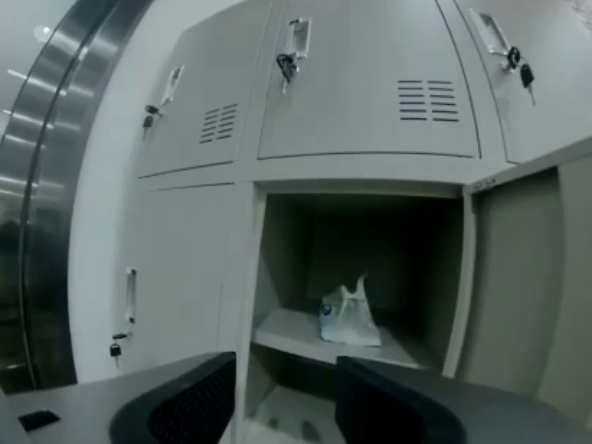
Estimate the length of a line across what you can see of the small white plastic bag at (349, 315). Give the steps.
True span ≈ 8.5 cm
Endpoints: (318, 323), (369, 311)
Span in pixels = √((369 − 318)² + (323 − 311)²) = 52 px
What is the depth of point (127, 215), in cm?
38.4
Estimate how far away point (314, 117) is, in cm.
24.6
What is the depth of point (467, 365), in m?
0.17
